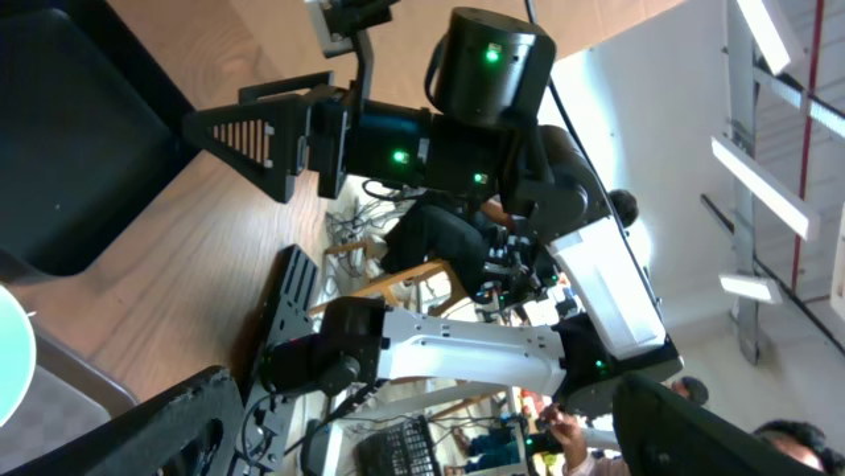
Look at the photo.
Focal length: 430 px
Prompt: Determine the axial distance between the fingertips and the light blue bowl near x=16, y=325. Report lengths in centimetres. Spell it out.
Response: Fourteen centimetres

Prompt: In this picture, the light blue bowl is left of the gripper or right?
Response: Left

